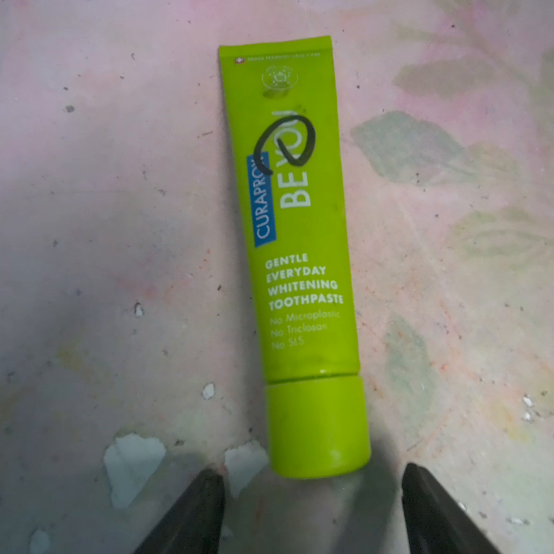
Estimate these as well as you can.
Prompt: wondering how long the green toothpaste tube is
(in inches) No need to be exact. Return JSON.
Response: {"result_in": 5}

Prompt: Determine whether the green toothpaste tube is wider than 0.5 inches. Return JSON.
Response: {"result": true}

